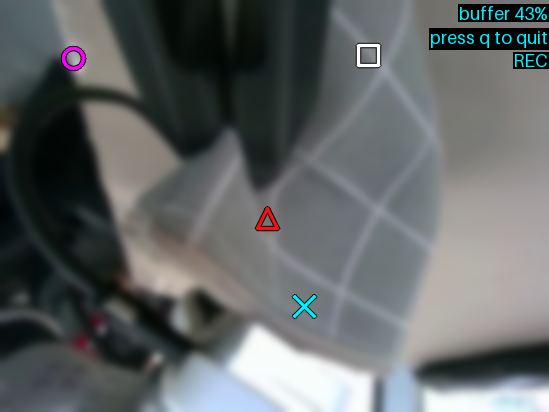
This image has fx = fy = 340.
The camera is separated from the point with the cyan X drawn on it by 4.3 inches.
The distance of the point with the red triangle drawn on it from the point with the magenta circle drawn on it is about 7.5 inches.
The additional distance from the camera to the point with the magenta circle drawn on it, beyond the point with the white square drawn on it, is 4.3 inches.
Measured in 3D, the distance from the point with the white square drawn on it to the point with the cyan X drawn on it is 3.1 inches.
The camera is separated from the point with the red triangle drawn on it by 3.7 inches.
